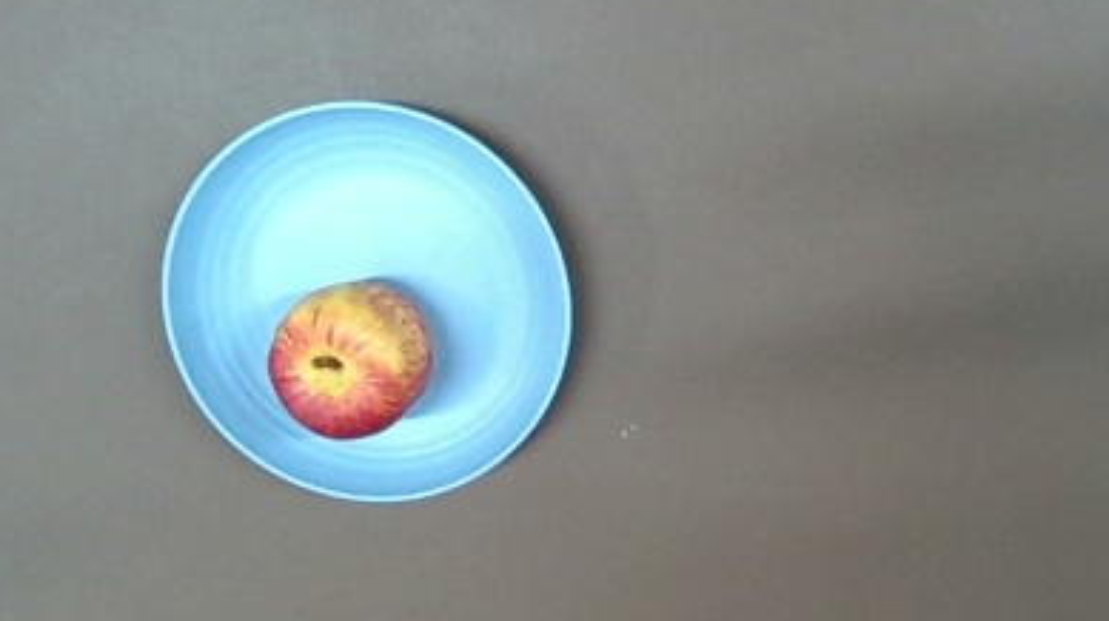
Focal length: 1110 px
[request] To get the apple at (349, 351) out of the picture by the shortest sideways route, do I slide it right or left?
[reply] left
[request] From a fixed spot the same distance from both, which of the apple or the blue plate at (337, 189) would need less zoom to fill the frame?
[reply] the blue plate
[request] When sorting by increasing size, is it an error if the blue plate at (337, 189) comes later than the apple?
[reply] no
